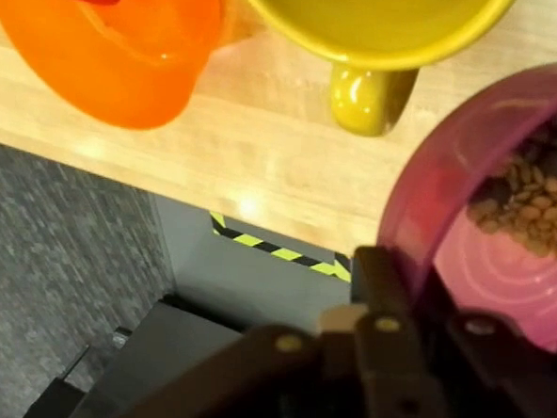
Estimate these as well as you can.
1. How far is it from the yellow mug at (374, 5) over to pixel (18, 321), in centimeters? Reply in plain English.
About 376.5 cm.
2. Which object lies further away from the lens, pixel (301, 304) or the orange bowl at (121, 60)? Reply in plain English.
I think pixel (301, 304).
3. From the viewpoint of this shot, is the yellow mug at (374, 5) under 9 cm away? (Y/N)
N
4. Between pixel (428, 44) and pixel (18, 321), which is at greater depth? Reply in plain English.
Probably pixel (18, 321).
